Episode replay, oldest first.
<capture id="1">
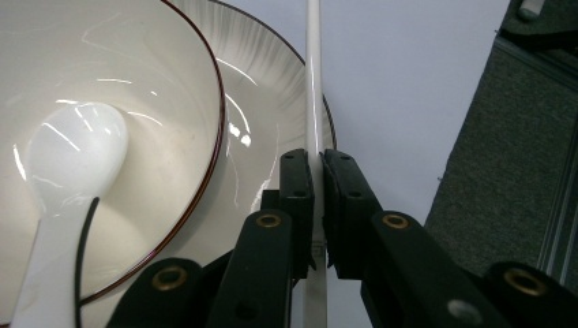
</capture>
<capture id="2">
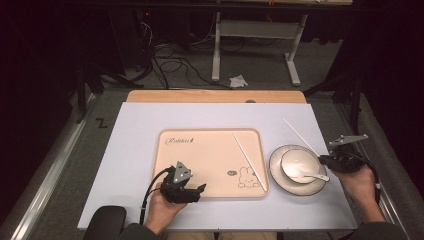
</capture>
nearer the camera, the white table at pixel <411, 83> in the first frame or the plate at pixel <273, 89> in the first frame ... the plate
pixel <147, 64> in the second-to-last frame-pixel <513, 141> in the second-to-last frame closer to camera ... pixel <147, 64> in the second-to-last frame
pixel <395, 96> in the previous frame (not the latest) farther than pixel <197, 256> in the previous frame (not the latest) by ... 4.4 cm
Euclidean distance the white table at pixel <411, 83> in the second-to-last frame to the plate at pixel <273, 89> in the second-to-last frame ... 9.4 cm
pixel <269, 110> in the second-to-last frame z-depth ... 16.5 cm
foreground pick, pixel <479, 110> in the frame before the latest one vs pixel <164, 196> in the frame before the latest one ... pixel <164, 196> in the frame before the latest one
